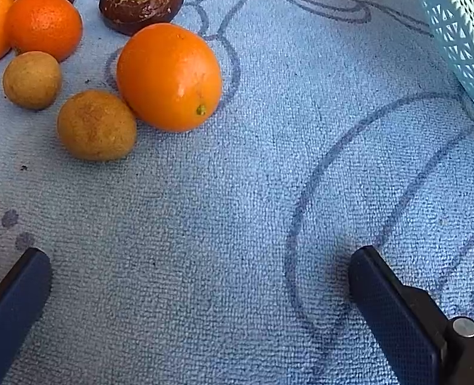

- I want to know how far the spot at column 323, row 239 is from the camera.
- About 0.118 metres.
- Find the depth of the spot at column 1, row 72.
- About 0.146 metres.
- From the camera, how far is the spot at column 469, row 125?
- About 0.147 metres.
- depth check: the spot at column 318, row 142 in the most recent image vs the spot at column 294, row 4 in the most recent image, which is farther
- The spot at column 294, row 4 in the most recent image.
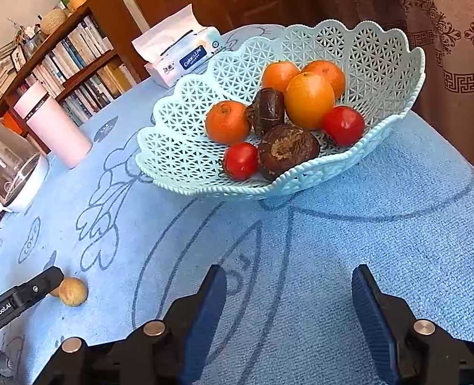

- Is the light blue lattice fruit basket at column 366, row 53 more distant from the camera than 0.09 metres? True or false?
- True.
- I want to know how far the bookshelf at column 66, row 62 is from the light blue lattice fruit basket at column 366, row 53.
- About 1.436 metres.
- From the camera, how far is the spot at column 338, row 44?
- About 0.232 metres.
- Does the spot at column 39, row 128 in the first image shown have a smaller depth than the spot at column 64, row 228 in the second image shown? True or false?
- True.
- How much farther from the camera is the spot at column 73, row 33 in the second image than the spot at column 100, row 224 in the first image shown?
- 0.935 metres.
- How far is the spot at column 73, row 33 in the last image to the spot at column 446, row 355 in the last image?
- About 1.504 metres.
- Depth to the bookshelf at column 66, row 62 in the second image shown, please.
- About 1.150 metres.
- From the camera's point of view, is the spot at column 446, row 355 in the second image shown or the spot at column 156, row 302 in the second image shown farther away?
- The spot at column 156, row 302 in the second image shown.
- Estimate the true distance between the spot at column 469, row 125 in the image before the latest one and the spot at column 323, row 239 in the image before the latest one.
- About 0.098 metres.
